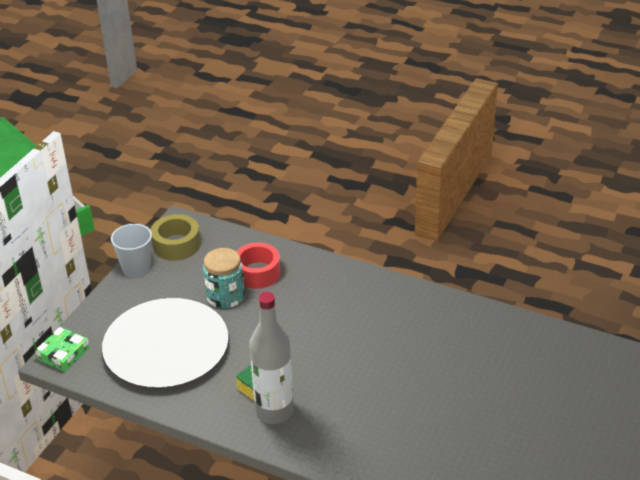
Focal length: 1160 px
Question: What is the depth value of the box at pixel (62, 349)?
Answer: ~2.40 m

Question: depth of the spot at (134, 342)
Answer: ~2.45 m

Question: Estimate the camera's range to the spot at (205, 278).
Answer: ~2.50 m

Question: What's the camera's distance to the plate at pixel (165, 342)?
Answer: ~2.45 m

Question: What's farther from the viewpoint: the bottle at pixel (271, 365) or the spot at (251, 260)?
Answer: The spot at (251, 260)

Question: what depth is the spot at (464, 450) at
Answer: ~2.21 m

Question: What depth would a depth sensor at the camera report for the spot at (151, 237)?
Answer: ~2.58 m

